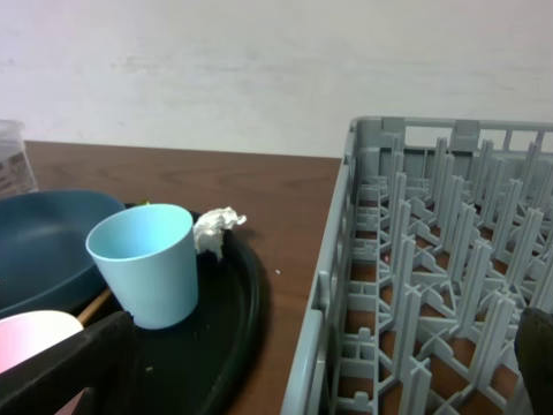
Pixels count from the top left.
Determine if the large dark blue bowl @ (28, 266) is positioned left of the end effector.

Yep.

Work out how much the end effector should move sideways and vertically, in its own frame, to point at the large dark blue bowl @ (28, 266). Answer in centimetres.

Left by 30 centimeters; down by 14 centimeters.

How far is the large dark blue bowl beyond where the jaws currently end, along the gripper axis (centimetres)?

24 centimeters.

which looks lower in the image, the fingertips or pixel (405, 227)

The fingertips.

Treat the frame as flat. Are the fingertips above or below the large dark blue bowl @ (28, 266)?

Below.

